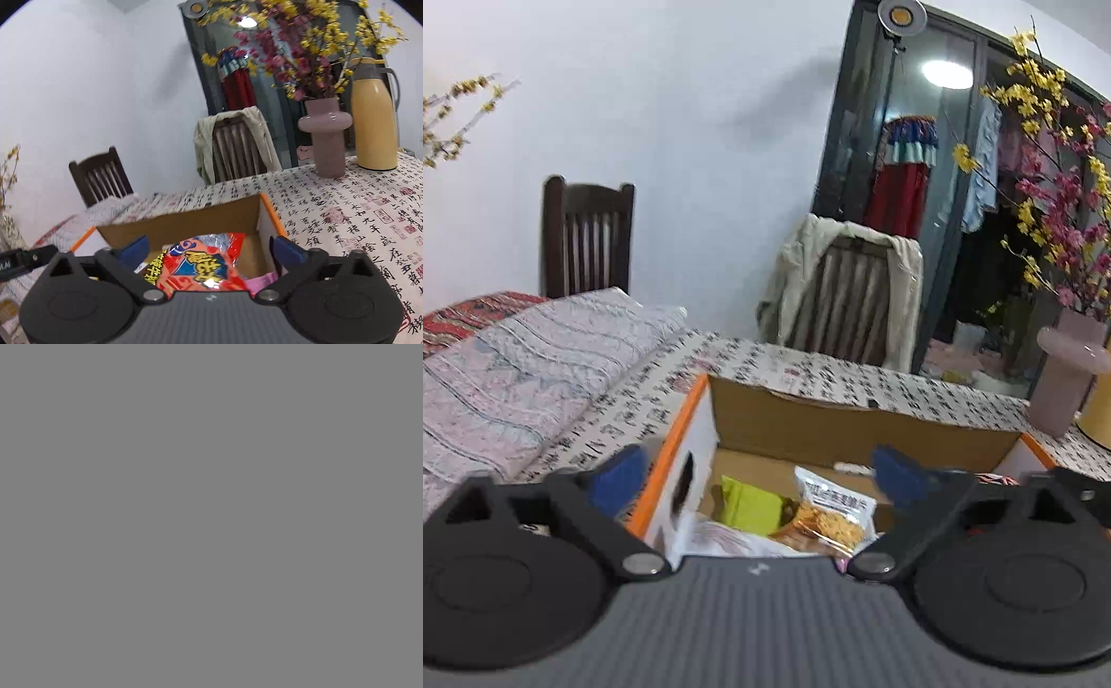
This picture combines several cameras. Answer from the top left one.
what's the real distance the box at (185, 225) to the calligraphy-print cloth at (357, 211)
A) 14.1 centimeters
B) 6.6 centimeters
C) 65.0 centimeters
D) 30.2 centimeters
-> D)
hey which is further back, the calligraphy-print cloth at (357, 211) or the yellow thermos jug at (374, 124)
A) the yellow thermos jug
B) the calligraphy-print cloth
-> A)
Find which of the box at (185, 225) and the spot at (54, 132) lies farther from the camera.
A) the spot at (54, 132)
B) the box at (185, 225)
-> A)
Looking at this photo, would you say the spot at (255, 275) is nearer to the camera than the spot at (333, 78)?
A) Yes
B) No
-> A)
In this picture, how far from the camera is the spot at (194, 36)?
A) 43.8 centimeters
B) 23.4 centimeters
C) 153.4 centimeters
D) 82.0 centimeters
-> C)
